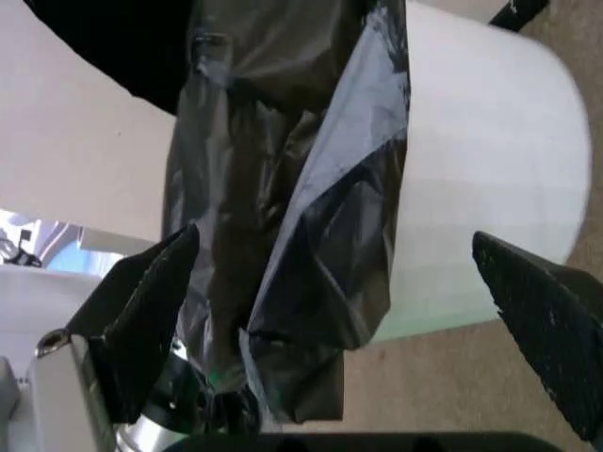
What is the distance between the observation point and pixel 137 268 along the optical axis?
0.089m

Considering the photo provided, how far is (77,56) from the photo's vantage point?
42.8 centimetres

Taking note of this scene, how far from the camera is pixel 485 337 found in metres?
0.485

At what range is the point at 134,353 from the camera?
0.078m

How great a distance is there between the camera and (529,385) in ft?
1.411

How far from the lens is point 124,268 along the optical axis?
0.292 feet

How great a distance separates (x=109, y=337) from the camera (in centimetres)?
6.9

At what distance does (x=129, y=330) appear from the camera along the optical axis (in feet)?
0.248

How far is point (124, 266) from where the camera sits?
9.0cm

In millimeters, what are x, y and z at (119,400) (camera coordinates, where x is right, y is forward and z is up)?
(-42, 72, -31)
